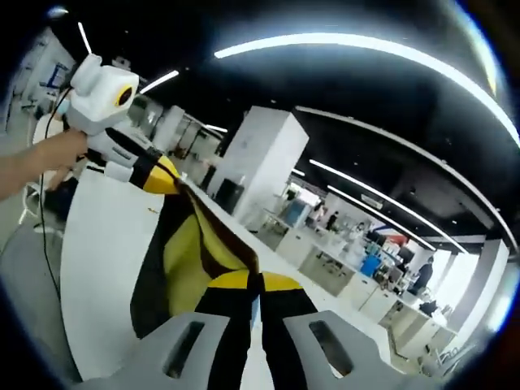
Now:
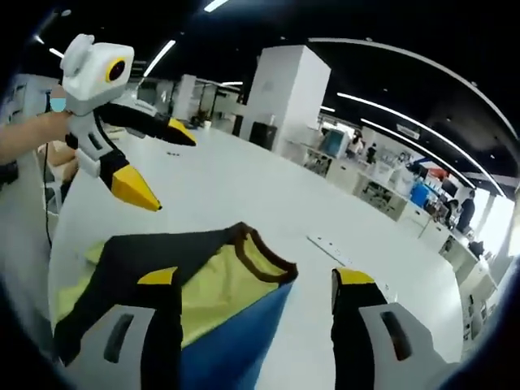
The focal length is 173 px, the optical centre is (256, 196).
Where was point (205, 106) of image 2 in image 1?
[184, 144]
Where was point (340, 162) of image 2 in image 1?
[296, 231]
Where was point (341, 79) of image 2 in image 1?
[317, 147]
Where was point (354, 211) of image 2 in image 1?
hidden
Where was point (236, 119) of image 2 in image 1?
[209, 171]
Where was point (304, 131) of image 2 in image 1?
[269, 196]
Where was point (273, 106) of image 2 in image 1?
[246, 166]
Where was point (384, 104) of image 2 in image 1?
[352, 175]
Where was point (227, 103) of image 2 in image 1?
[205, 146]
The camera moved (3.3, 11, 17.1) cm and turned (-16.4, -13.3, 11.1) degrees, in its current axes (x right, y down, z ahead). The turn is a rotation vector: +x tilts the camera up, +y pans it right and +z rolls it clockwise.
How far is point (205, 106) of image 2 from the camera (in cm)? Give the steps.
In image 1: (184, 144)
Lens distortion: too large to triangulate
Depth by eye ~ 717.2 cm
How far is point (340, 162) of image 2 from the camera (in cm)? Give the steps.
In image 1: (296, 231)
Lens distortion: too large to triangulate
Depth by eye ~ 206.9 cm
